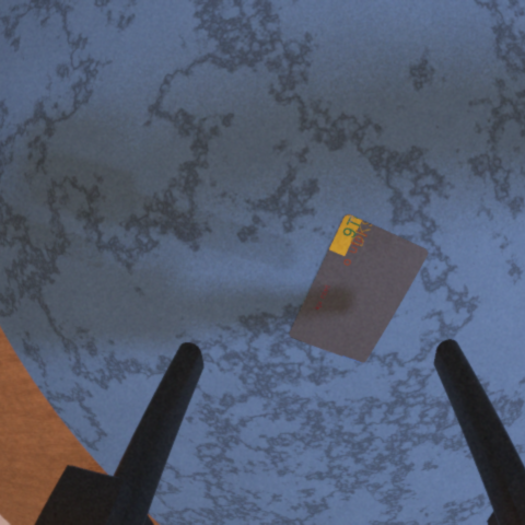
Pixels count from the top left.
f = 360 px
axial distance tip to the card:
2.5 inches
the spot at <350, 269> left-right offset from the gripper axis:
right 0.7 inches
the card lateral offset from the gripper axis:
right 0.9 inches
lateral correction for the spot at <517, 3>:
right 4.6 inches
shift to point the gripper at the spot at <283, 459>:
left 1.1 inches, down 6.1 inches
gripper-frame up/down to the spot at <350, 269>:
up 0.6 inches
